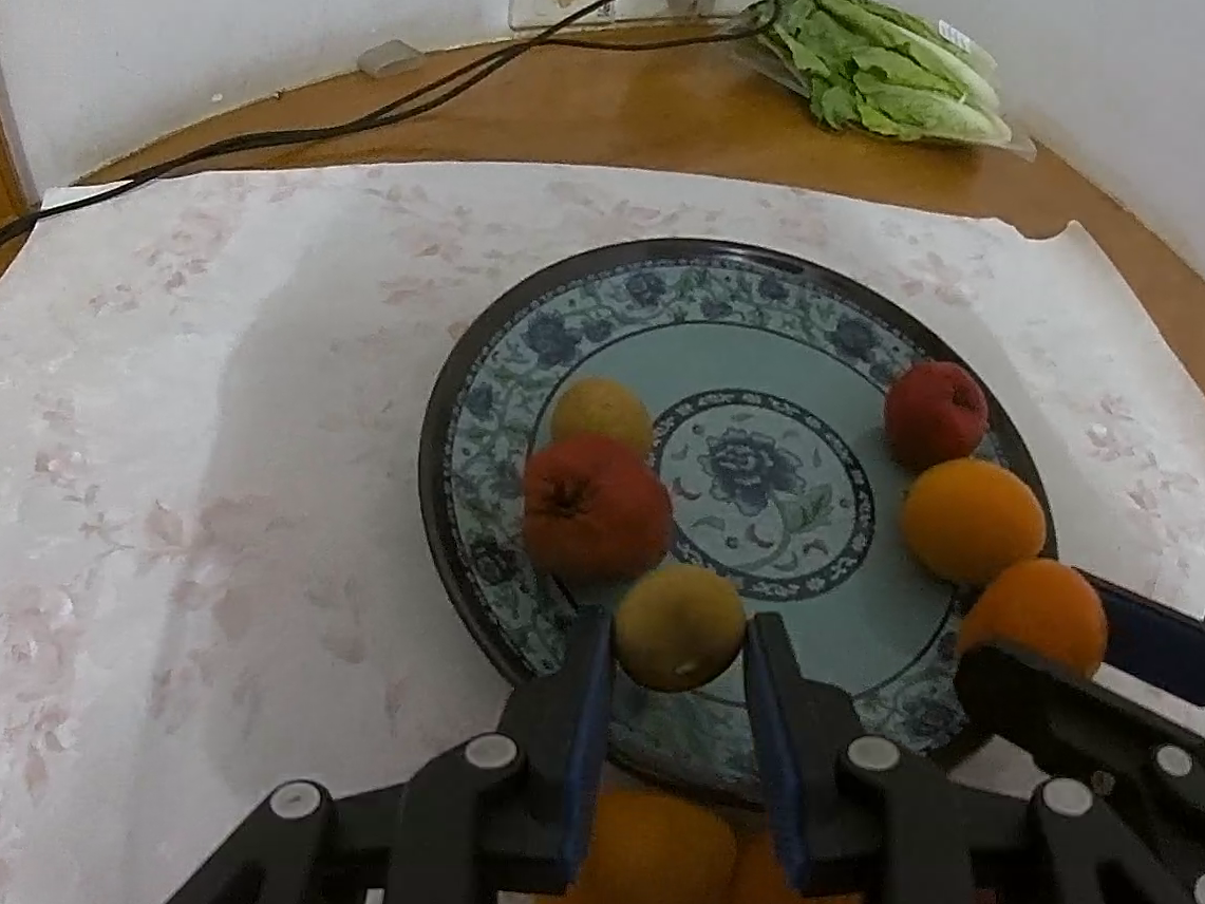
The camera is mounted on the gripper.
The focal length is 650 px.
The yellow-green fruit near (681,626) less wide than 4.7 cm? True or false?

true

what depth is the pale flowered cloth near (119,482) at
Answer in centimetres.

13.2 cm

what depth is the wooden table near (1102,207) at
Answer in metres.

0.444 m

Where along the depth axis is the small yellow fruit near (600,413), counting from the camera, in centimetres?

15.0 cm

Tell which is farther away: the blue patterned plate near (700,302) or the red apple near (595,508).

the blue patterned plate

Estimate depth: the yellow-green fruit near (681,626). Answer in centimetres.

11.0 cm

